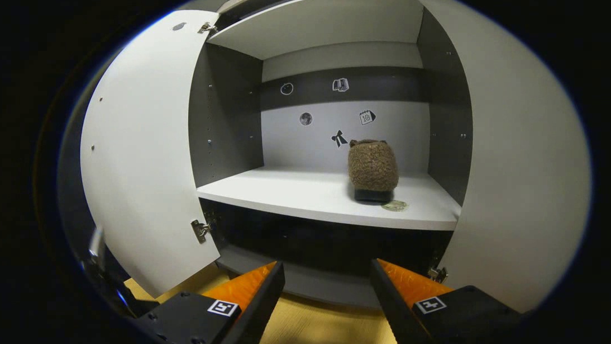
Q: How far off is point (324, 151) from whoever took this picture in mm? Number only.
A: 497
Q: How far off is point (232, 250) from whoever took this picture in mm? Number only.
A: 396
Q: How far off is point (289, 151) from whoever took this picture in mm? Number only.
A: 545
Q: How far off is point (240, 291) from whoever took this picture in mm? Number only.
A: 86
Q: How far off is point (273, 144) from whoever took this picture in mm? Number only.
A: 562
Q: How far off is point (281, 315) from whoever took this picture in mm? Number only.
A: 283
